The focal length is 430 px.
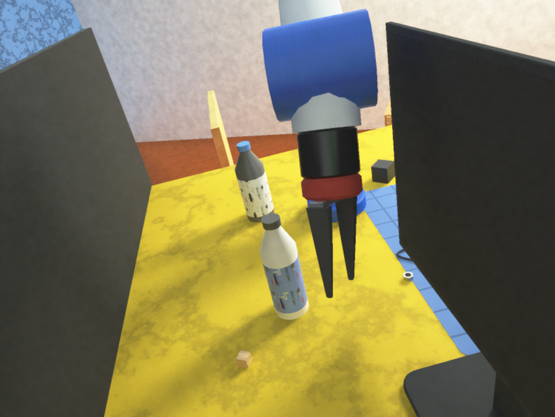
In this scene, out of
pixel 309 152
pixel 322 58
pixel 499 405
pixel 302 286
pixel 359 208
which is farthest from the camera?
pixel 359 208

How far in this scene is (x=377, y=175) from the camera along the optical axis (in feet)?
3.567

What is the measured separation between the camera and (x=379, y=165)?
108.0cm

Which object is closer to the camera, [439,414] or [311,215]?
[311,215]

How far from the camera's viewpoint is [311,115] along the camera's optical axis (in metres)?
0.468

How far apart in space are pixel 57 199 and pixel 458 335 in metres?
0.661

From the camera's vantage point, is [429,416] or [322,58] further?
[429,416]

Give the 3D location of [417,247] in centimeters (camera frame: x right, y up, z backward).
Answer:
(20.6, -5.8, -63.0)

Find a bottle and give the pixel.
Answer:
[252, 183]

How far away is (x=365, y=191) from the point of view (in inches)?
42.16

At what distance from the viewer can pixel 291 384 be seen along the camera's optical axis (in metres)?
0.635

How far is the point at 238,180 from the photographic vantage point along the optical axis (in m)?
1.001

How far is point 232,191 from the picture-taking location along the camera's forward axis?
1.217m

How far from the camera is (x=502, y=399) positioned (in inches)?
19.83

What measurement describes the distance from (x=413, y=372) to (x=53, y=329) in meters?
0.497

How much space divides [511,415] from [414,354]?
6.33 inches

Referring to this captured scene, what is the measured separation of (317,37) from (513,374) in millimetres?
404

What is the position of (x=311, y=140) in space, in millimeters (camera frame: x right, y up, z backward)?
(38, 77, -479)

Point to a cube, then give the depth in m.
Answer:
(244,358), 0.671 m
